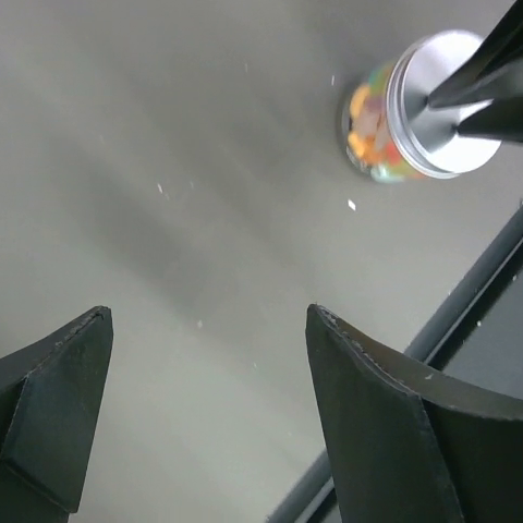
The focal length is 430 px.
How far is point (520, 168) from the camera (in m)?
0.36
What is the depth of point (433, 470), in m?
0.06
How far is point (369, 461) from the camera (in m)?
0.09
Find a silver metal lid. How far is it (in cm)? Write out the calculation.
Location: (428, 141)
Endpoints: (427, 38), (452, 176)
Apparent size = √((452 - 427)² + (176 - 38)²) = 140 px
True size ≈ 8.2 cm
Depth = focal length · true size / apparent size = 430 · 8.2 / 140 = 25.2 cm
